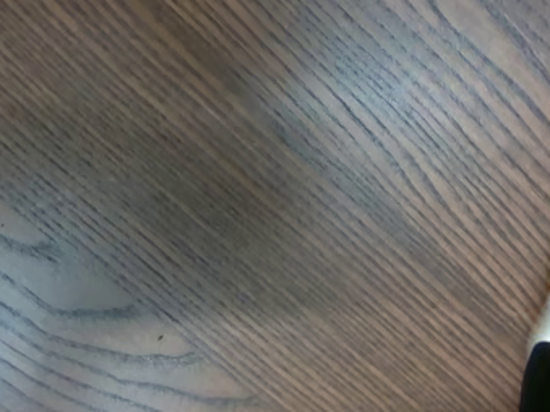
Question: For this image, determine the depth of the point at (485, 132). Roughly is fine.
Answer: About 8 in.

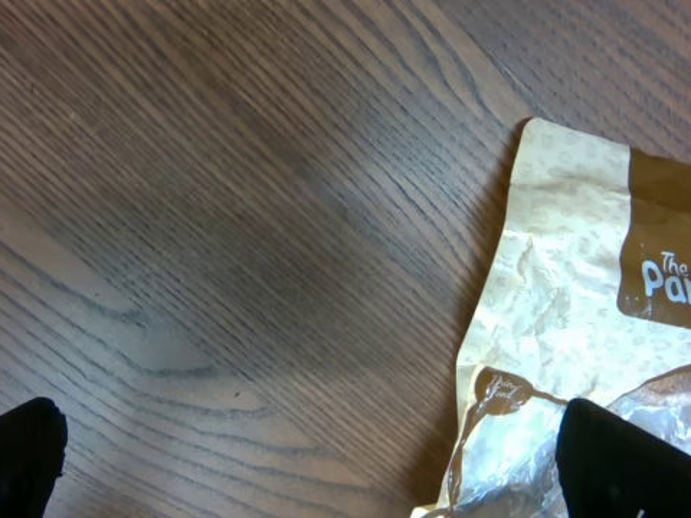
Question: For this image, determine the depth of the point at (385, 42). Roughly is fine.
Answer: About 7 in.

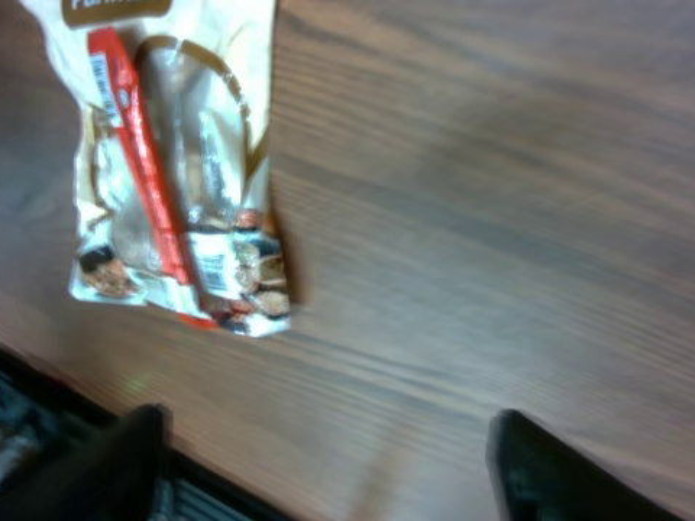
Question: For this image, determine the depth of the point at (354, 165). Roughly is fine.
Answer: About 9 in.

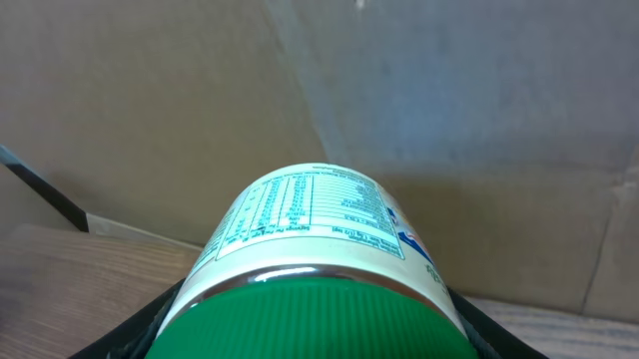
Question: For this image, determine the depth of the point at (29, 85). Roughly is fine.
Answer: About 11 in.

